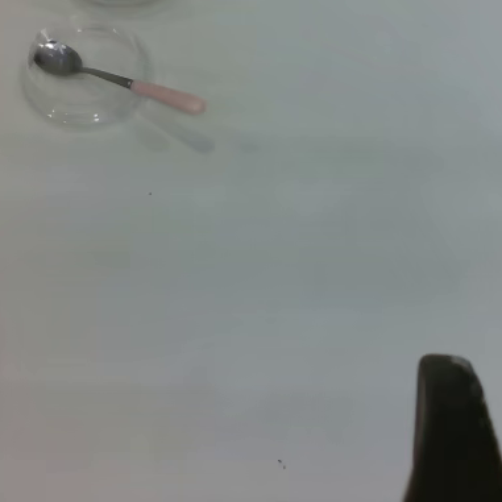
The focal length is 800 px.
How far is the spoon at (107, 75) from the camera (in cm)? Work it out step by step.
Actual span ≈ 12.5 cm
Edges: (36, 52), (205, 108)
Span in the image = √((205 − 36)² + (108 − 52)²) = 178 px
Depth = focal length × actual span / span in the image = 800 × 12.5 / 178 = 56.2 cm
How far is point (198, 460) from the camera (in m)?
0.440
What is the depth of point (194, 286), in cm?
48.8
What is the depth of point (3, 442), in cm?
44.1
